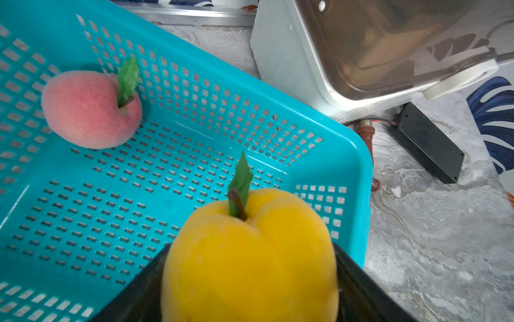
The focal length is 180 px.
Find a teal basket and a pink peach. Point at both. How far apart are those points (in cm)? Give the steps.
Teal basket: at (93, 209), depth ≈ 19.7 cm
Pink peach: at (84, 116), depth ≈ 15.5 cm
Offset across the image ≈ 9.2 cm
Depth offset = 19.7 − 15.5 = 4.2 cm
Total distance = √(offset across the image² + depth offset²) = √(9.2² + 4.2²) = 10.1 cm
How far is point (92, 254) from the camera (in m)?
0.189
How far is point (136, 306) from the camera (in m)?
0.061
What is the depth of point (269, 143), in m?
0.222
